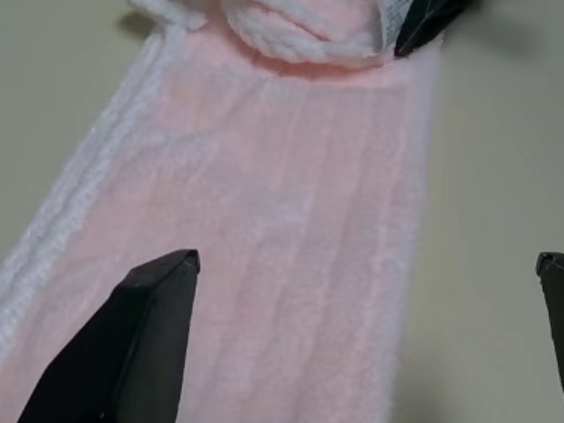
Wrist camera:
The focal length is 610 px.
Point [344, 136] — depth?
232mm.

Point [77, 297] — depth?
196mm.

Point [19, 338] — depth?
188mm.

Point [525, 51] — depth?
281mm.

Point [518, 406] — depth?
176mm.

Point [340, 107] — depth?
241mm.

need distance point [19, 338] to point [525, 51]
247mm.

